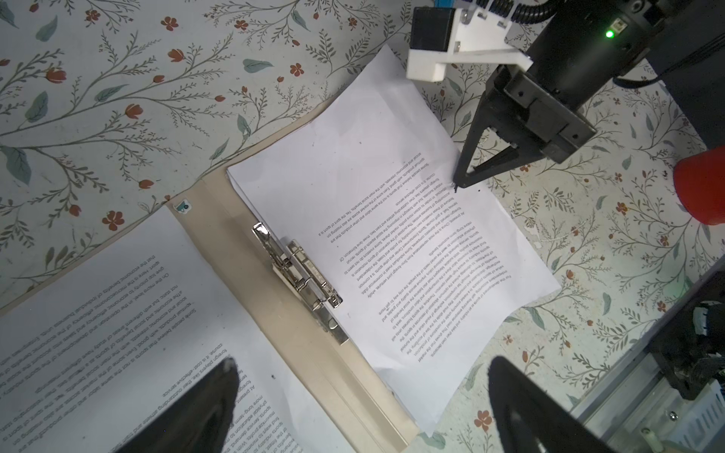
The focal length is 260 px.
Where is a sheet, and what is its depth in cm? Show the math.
Location: (429, 261)
Endpoints: (313, 120), (485, 343)
Span in the image = √((485 - 313)² + (343 - 120)²) = 282 px
Physical span ≈ 29.8 cm
Distance = focal length × physical span / span in the image = 260 × 29.8 / 282 = 27.5 cm
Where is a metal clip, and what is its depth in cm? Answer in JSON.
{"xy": [295, 268], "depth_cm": 24.2}
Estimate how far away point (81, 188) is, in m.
0.23
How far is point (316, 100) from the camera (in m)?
0.30
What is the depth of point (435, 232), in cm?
29.0
